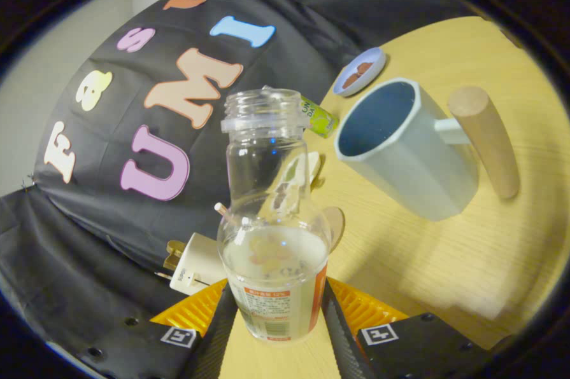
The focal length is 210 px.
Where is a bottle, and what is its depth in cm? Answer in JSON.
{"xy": [272, 230], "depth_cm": 9.4}
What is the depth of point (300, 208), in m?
0.10
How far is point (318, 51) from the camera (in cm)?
64.3
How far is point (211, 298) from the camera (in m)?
0.11
